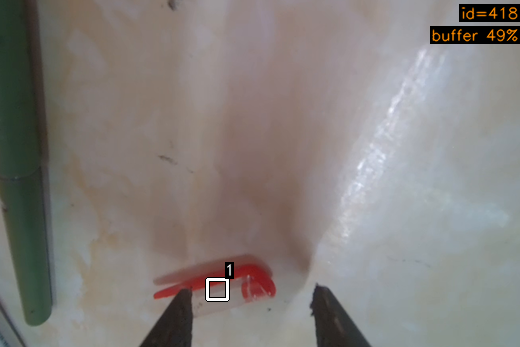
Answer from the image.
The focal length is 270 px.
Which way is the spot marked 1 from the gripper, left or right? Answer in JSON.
{"result": "left"}
